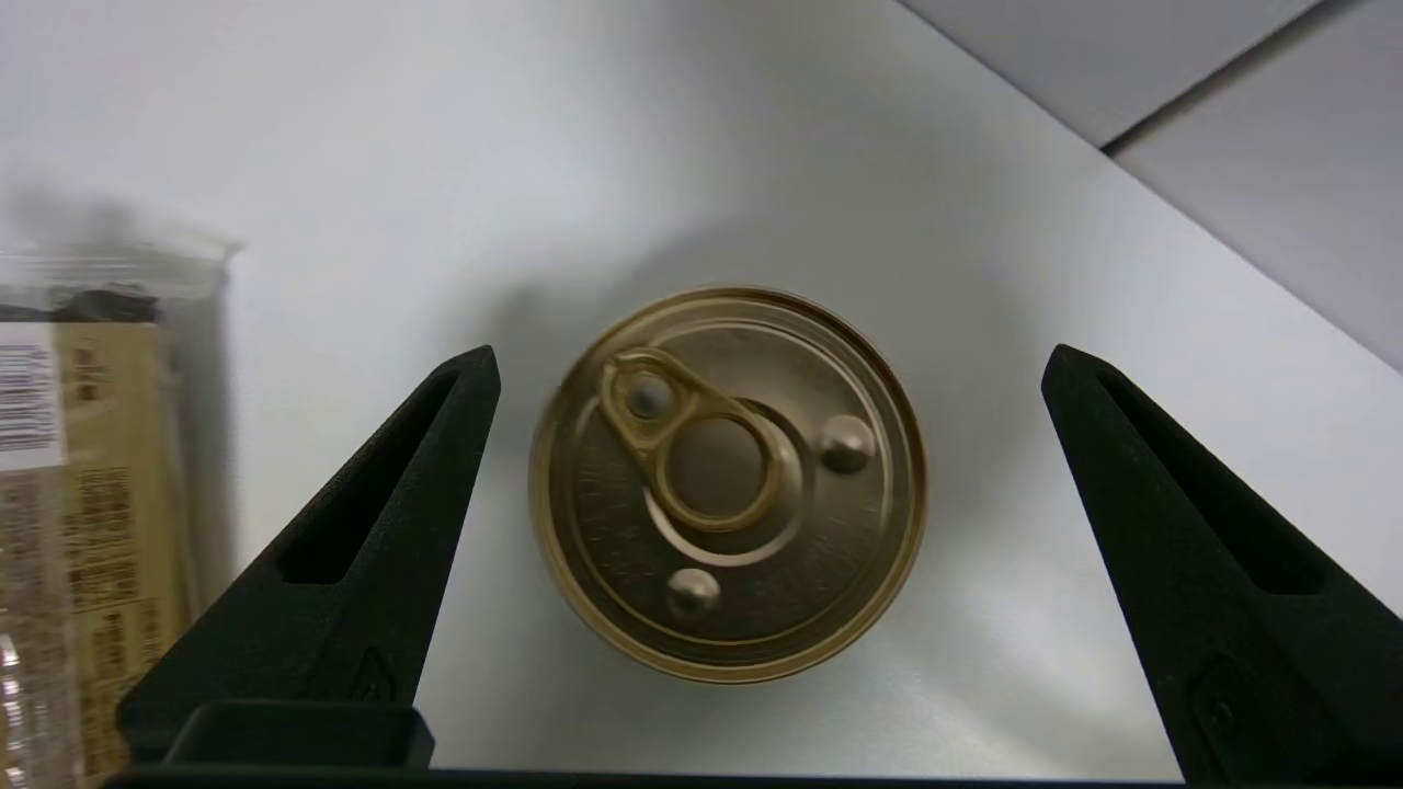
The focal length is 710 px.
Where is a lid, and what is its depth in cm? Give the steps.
Pixel: (728, 467)
Opposite edges: (728, 288), (728, 682)
Apparent size = 682 − 288 = 394 px
Actual size ≈ 6.9 cm
Depth = focal length × actual size / apparent size = 710 × 6.9 / 394 = 12.4 cm
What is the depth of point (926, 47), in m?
0.165
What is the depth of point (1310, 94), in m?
0.122
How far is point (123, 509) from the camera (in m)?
0.129
